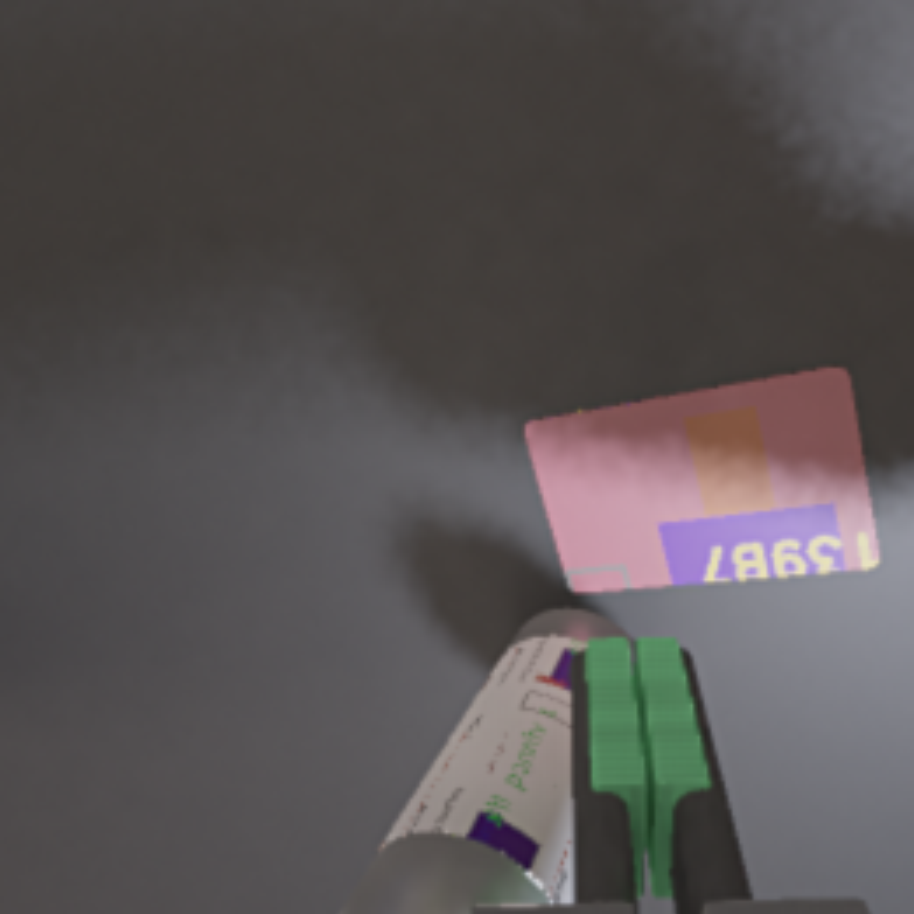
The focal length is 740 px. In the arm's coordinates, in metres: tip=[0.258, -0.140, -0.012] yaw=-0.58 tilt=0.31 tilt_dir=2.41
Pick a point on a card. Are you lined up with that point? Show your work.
Card: at (709, 485)
Spot straight below the gripper: (697, 502)
Offset right in the picture ≈ 0.003 m
Offset up in the picture ≈ 0.006 m
Picture right, in the arm's axes = (cos(yaw), sin(yaw)) = (cos(-0.58), sin(-0.58)) = (0.836, -0.548)
Picture up, in the arm's axes = (-sin(yaw), cos(yaw)) = (0.548, 0.836)
Move = offset right × picture right + offset up × picture up = 0.003 × (0.836, -0.548) + 0.006 × (0.548, 0.836) = (0.006, 0.003) m
Goal = tip + move = (0.258, -0.140) + (0.006, 0.003) = (0.264, -0.137) m
Distance to move = √(0.006² + 0.003²) = 0.007 m
Lined up (within 0.02 m)? 0.007 < 0.02, so yes
